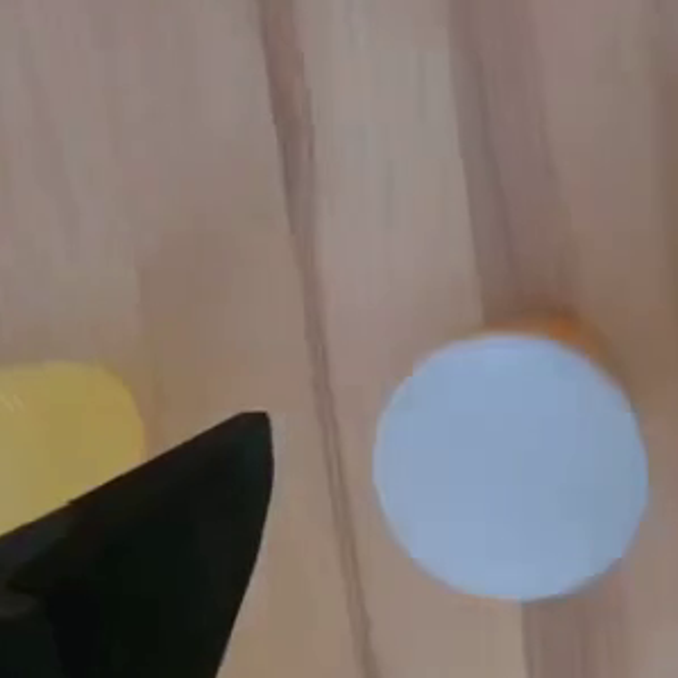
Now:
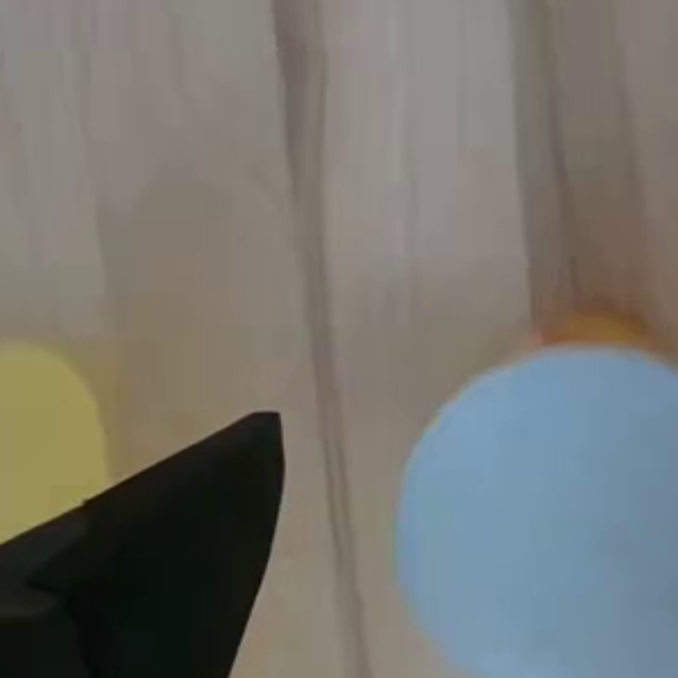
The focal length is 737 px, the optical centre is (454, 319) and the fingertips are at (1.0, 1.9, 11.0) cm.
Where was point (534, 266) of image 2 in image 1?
[483, 278]
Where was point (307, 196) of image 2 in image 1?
[301, 231]
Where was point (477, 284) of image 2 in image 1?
[440, 296]
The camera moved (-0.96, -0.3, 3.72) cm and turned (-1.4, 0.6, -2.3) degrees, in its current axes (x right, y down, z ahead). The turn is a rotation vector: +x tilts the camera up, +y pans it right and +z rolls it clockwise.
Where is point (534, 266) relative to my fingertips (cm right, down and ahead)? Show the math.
Same point in image 1: (483, 278)
Lens distortion: small
Corrected for the turn = (483, 278) rotated by (1.4, -0.6, 2.3) degrees = (477, 261)
Disparity in x = 477 − 534 = -57 px
Pixels from centre = 477 − 454 = 23 px
Depth = (focal length × move right − pixels from centre × move ahead) ÷ disparity = (737 × (-0.96) − 23 × 3.72) ÷ (-57) = (-707.52 − 85.56) ÷ (-57) = -793.08 ÷ (-57) = 13.9 cm
Right of the camera = (x − centre x) × depth ÷ focal length = (534 − 454) × 13.9 ÷ 737 = 1.5 cm
Down from the camera = (y − centre y) × depth ÷ focal length = (266 − 319) × 13.9 ÷ 737 = -1.0 cm
From the fingertips = (right, down, depth) − fingertips = (1.5, -1.0, 13.9) − (1.0, 1.9, 11.0) = (0.5, -2.9, 2.9) cm
Is that point where the fingertips would close? no
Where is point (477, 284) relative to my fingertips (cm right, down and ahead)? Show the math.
Same point in image 1: (440, 296)
Lens distortion: small
Corrected for the turn = (440, 296) rotated by (1.4, -0.6, 2.3) degrees = (434, 277)
Disparity in x = 434 − 477 = -43 px
Pixels from centre = 434 − 454 = -20 px
Depth = (focal length × move right − pixels from centre × move ahead) ÷ disparity = (737 × (-0.96) − (-20) × 3.72) ÷ (-43) = (-707.52 − (-74.4)) ÷ (-43) = -633.12 ÷ (-43) = 14.7 cm
Right of the camera = (x − centre x) × depth ÷ focal length = (477 − 454) × 14.7 ÷ 737 = 0.5 cm
Down from the camera = (y − centre y) × depth ÷ focal length = (284 − 319) × 14.7 ÷ 737 = -0.7 cm
From the fingertips = (right, down, depth) − fingertips = (0.5, -0.7, 14.7) − (1.0, 1.9, 11.0) = (-0.5, -2.6, 3.7) cm
Is that point where the fingertips would close? no
